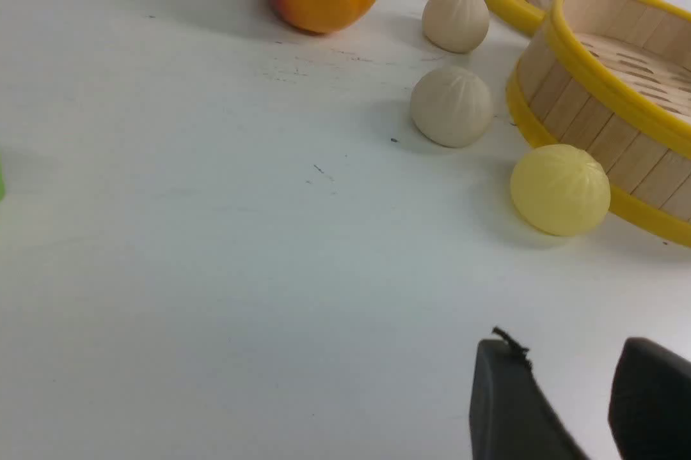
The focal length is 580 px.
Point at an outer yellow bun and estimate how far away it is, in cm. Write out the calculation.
Pixel: (560, 184)
Edge pixels: (560, 144), (560, 235)
Span in the image = 235 - 144 = 91 px
Physical span ≈ 5.0 cm
Depth = focal length · physical span / span in the image = 580 · 5.0 / 91 = 31.9 cm
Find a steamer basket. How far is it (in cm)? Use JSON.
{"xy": [642, 117], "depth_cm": 32.7}
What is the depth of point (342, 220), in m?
0.286
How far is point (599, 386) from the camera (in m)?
0.259
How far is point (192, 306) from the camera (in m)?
0.228
